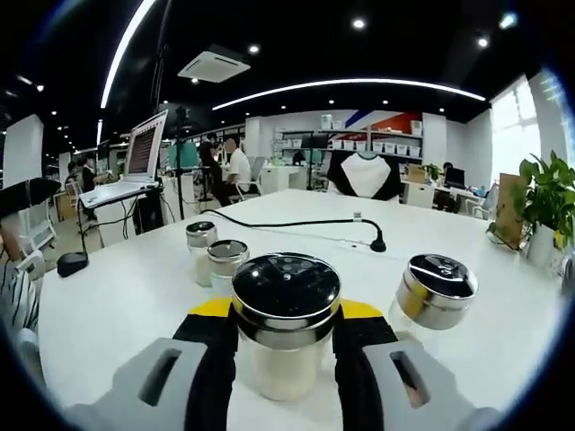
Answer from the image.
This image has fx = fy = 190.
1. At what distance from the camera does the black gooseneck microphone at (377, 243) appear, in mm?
356 mm
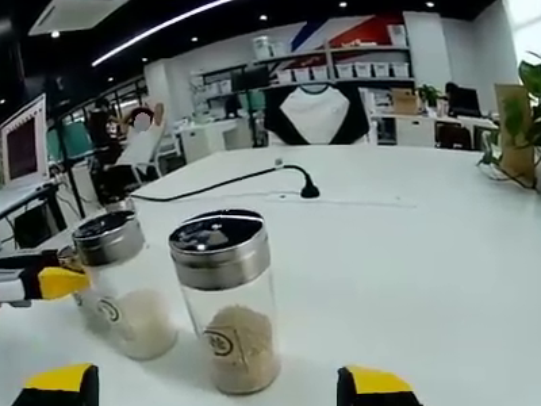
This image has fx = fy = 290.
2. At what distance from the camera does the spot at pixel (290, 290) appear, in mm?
284 mm
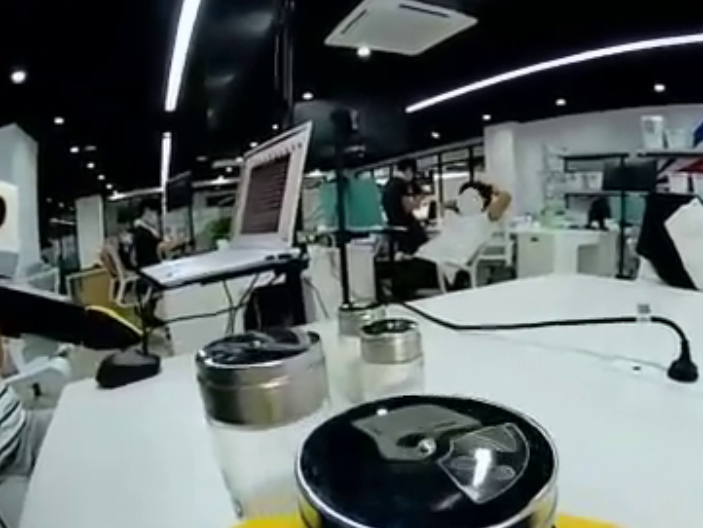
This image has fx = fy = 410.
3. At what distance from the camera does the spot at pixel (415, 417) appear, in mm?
90 mm
